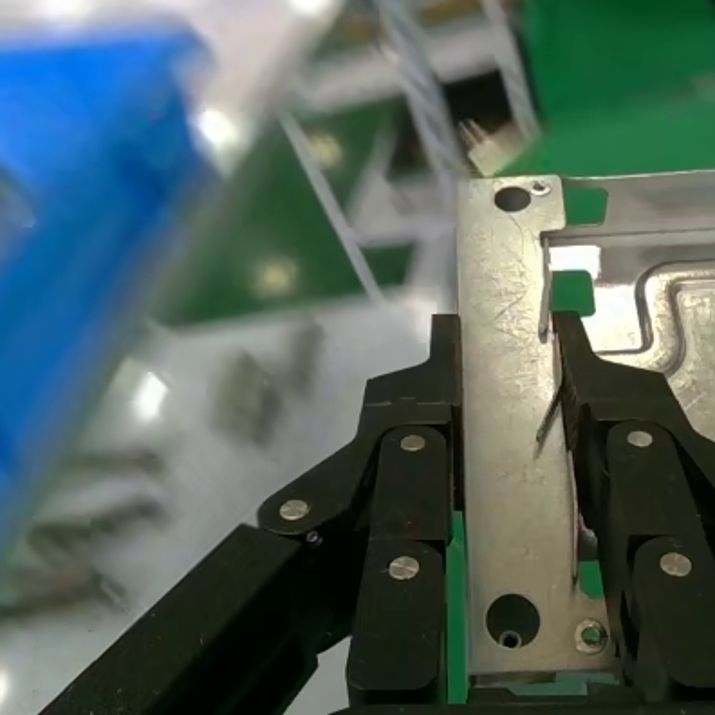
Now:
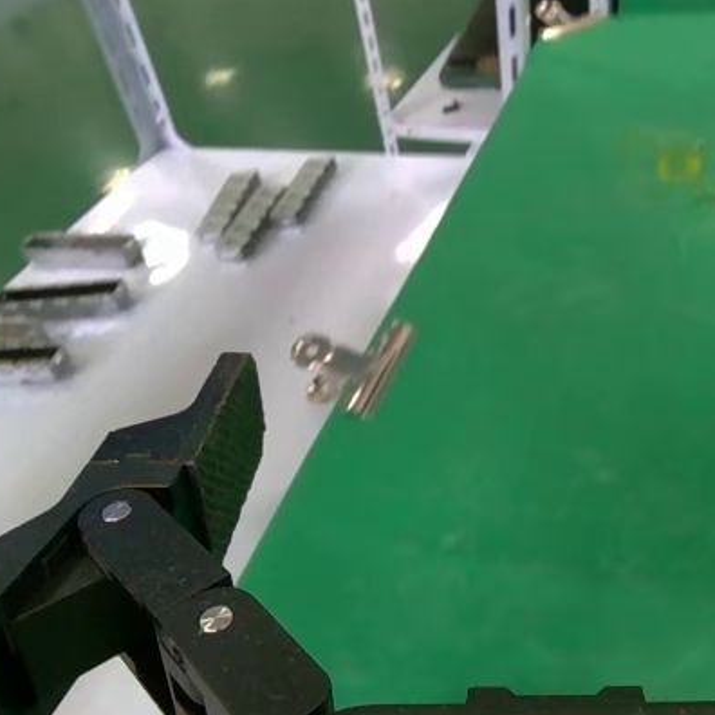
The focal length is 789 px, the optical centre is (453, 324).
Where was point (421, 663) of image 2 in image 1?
out of view
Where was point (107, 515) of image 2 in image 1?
on the gripper
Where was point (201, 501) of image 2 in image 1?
on the gripper
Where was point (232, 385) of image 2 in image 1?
on the gripper
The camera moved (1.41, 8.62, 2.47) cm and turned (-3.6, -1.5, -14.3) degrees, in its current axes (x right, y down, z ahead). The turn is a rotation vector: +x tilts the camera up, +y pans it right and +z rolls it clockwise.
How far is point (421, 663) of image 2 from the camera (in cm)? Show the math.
Same point in image 1: out of view, so can't triangulate
Depth by eye: about 31.3 cm
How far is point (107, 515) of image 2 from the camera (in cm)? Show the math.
Same point in image 1: it moves with the camera, so can't triangulate
Depth by eye: about 10.7 cm
